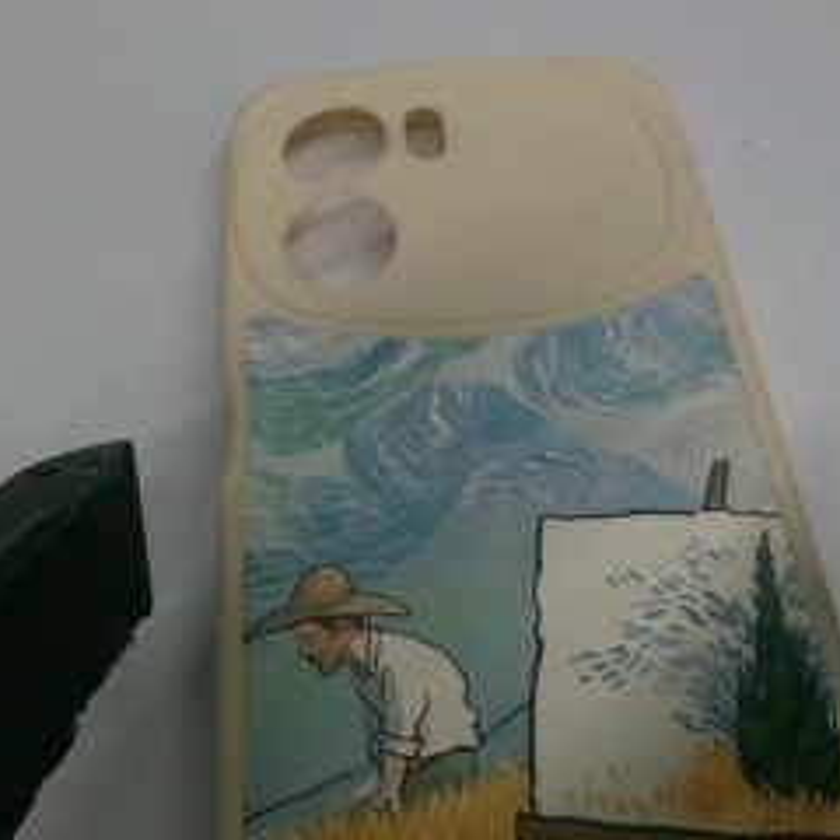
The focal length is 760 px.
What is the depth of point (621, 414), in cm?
11.5
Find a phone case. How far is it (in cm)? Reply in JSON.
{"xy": [533, 656], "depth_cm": 9.9}
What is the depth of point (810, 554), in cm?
10.8
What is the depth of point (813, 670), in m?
0.097
